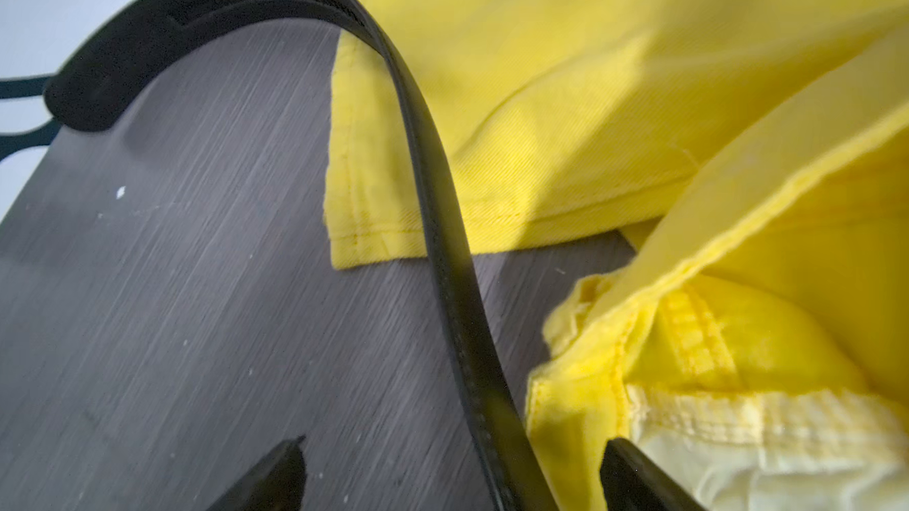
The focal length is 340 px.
The picture puts the yellow waistband near 689,344 at a depth of 10 centimeters.
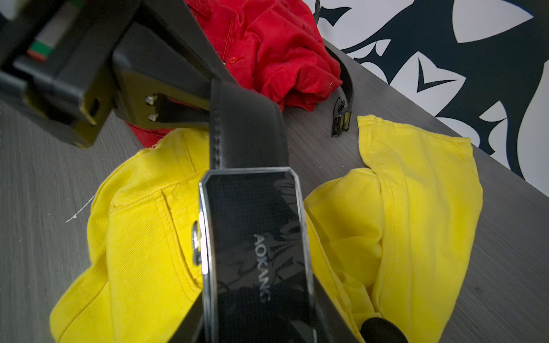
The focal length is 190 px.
The picture puts the belt near 246,133 at a depth of 8 centimeters.
